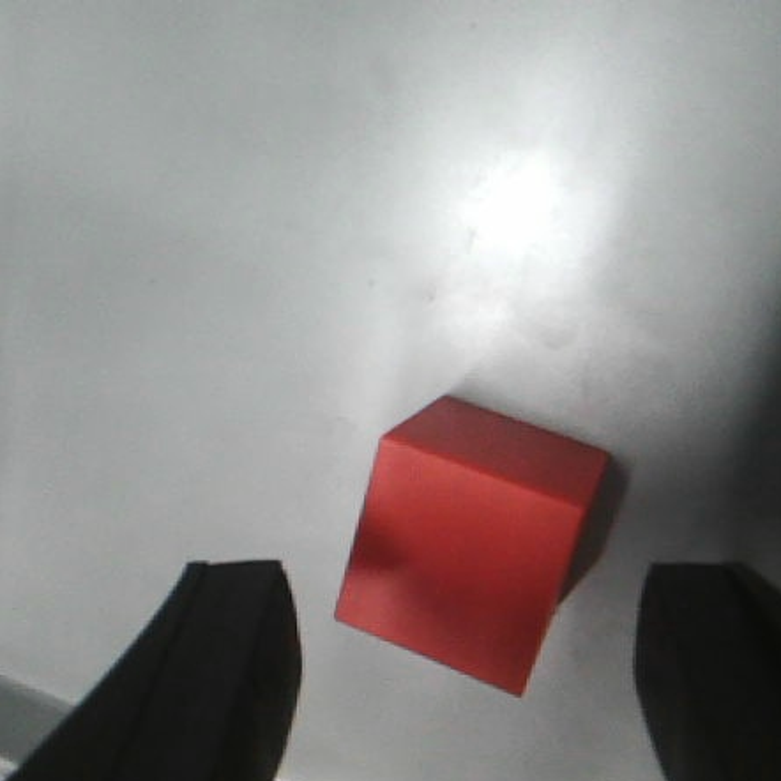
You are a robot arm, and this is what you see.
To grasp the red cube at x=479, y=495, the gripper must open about 3.5 cm.
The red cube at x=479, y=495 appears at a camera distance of 14.1 cm.
